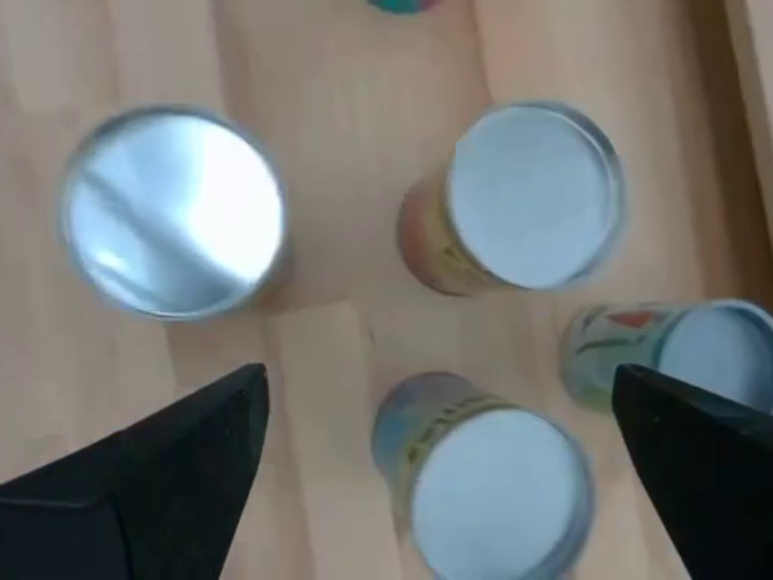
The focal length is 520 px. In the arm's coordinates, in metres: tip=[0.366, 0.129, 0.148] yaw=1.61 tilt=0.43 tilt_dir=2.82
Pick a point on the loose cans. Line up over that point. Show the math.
Loose cans: at (533, 194)
Spot straight below the gripper: (372, 343)
Error right in the image ~ 0.045 m
Error up in the image ~ 0.056 m
Image right, in the arm's axes = (cos(yaw), sin(yaw)) = (cos(1.61), sin(1.61)) = (-0.039, 0.999)
Image up, in the arm's axes = (-sin(yaw), cos(yaw)) = (-0.999, -0.039)
Move = error right * image right + error up * image up = 0.045 * (-0.039, 0.999) + 0.056 * (-0.999, -0.039) = (-0.058, 0.043) m
Target = tip + move = (0.366, 0.129) + (-0.058, 0.043) = (0.308, 0.172) m
Length of the move = sqrt((-0.058)**2 + 0.043**2) = 0.072 m
Lined up already (within 0.02 m)? 0.072 >= 0.02, so no
